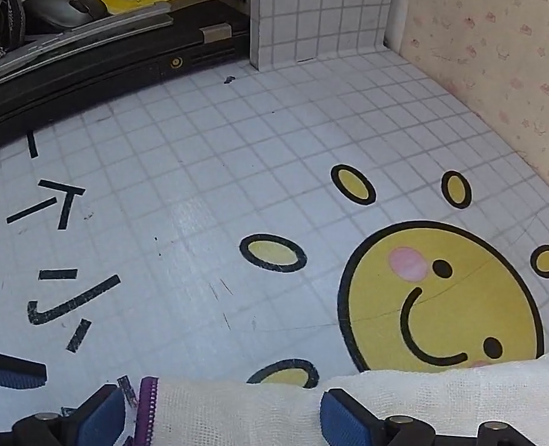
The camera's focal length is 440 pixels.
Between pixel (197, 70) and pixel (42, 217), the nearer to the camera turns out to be pixel (42, 217).
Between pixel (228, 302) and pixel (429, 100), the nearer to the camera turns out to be pixel (228, 302).
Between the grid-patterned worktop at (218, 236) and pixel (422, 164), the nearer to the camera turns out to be the grid-patterned worktop at (218, 236).
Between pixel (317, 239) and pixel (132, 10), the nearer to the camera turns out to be pixel (317, 239).
